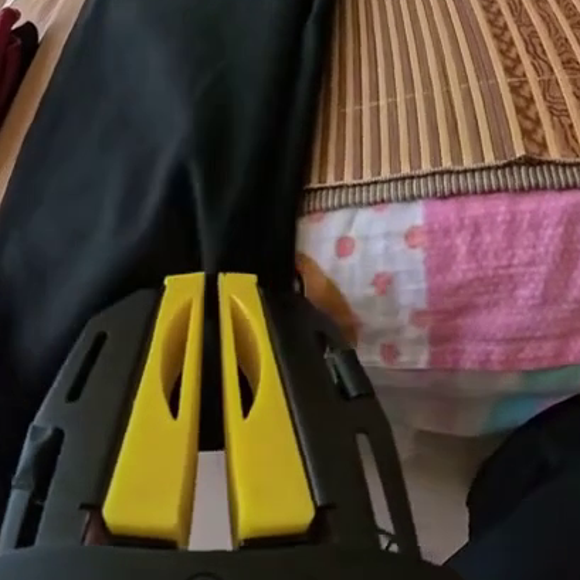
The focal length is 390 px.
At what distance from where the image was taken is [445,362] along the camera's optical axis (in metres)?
0.154

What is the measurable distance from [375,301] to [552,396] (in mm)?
90

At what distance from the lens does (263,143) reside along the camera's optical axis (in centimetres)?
17.1

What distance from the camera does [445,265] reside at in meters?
0.145

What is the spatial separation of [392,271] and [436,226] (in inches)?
0.95

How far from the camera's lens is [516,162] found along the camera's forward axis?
131 mm

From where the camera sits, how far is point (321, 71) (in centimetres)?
18.5

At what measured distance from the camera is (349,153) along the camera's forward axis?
16.8cm

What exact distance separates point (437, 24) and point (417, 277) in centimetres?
12.7

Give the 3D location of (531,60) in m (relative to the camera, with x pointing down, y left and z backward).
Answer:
(-0.095, -0.108, -0.139)

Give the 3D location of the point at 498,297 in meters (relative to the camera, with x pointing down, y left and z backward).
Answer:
(0.003, -0.077, -0.138)

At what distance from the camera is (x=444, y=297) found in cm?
14.7

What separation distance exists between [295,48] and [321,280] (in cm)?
12.2

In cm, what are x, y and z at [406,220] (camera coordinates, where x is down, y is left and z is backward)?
(-2.6, -4.6, -15.1)

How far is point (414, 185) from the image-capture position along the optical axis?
0.491ft

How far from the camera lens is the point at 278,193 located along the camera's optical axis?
17.3 cm

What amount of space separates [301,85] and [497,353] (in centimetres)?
14.8

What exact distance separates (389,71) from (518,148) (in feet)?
0.237
